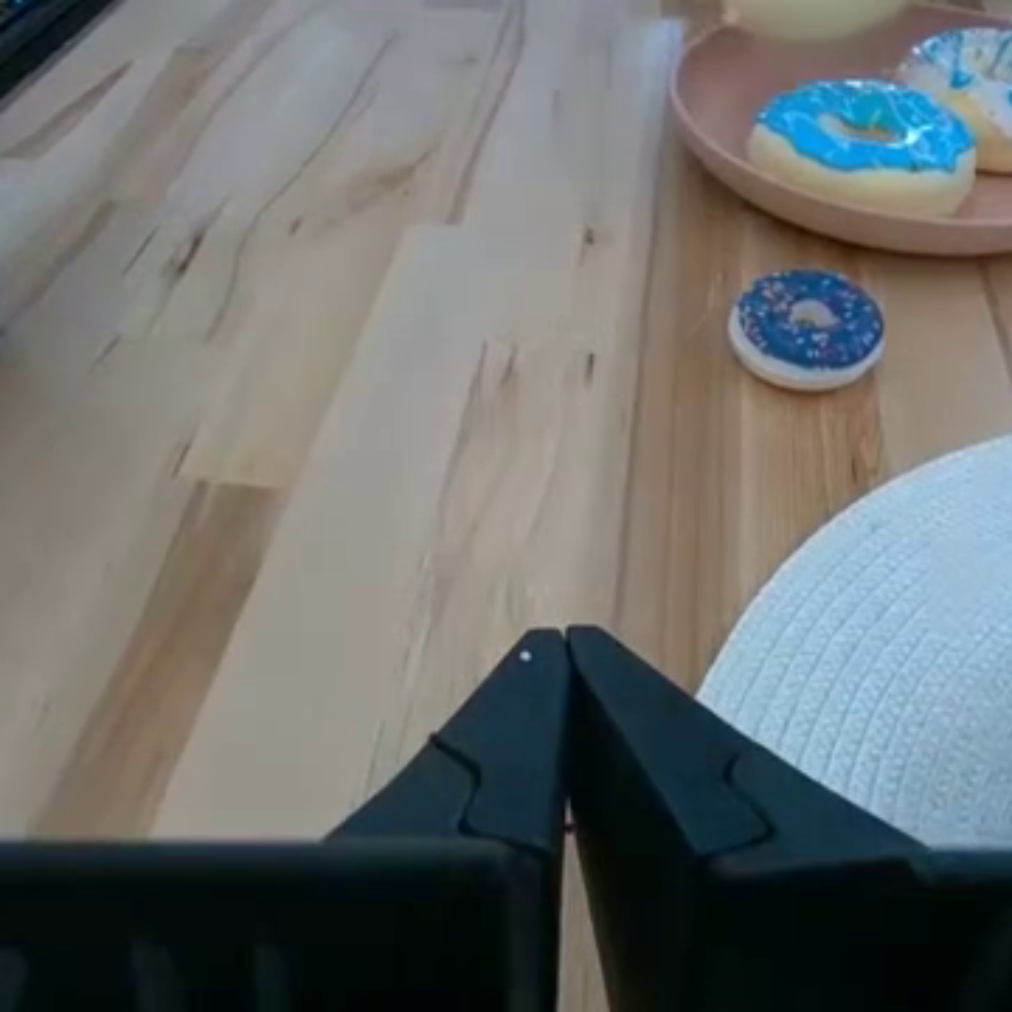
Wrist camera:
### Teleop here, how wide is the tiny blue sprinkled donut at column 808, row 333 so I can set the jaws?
48 millimeters.

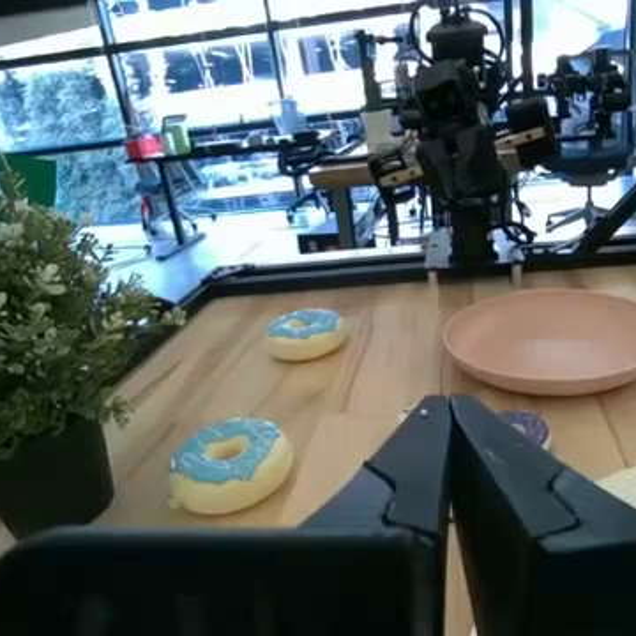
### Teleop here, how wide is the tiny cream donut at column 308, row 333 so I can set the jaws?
74 millimeters.

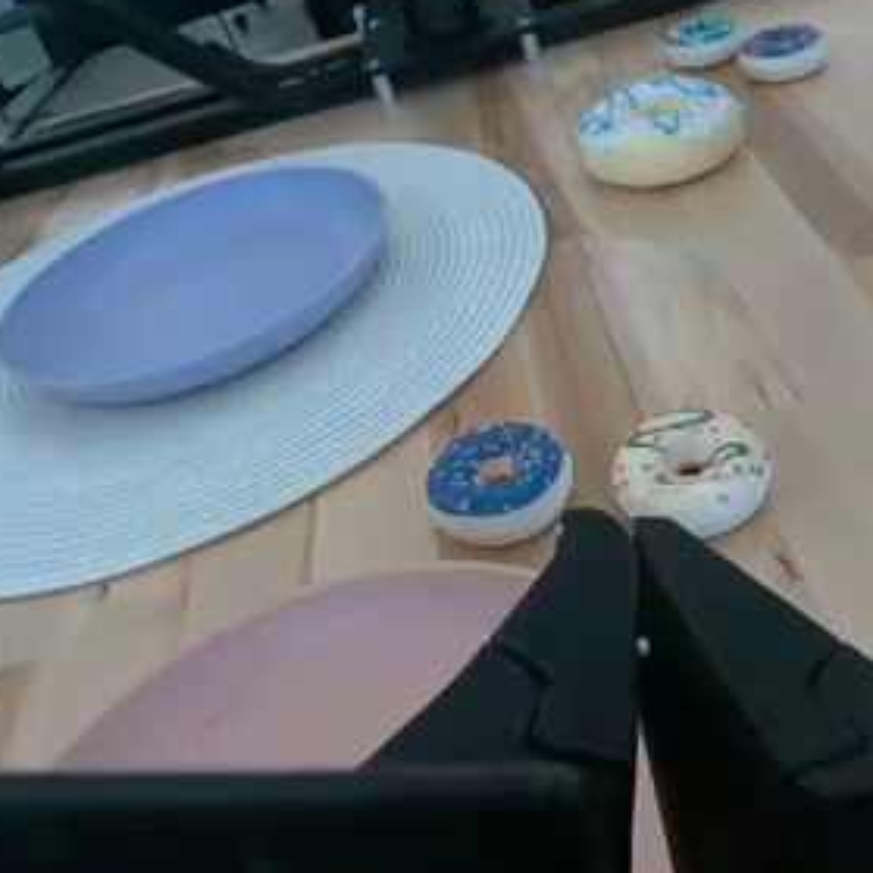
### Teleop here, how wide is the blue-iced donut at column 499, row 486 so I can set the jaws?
46 millimeters.

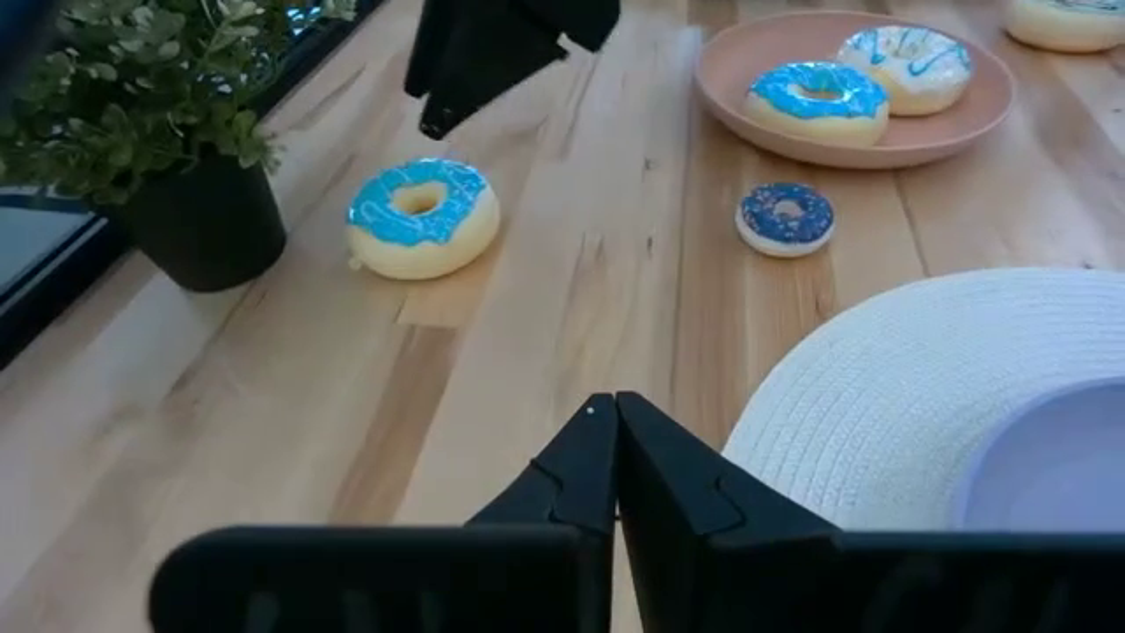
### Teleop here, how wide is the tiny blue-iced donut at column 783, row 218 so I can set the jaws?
49 millimeters.

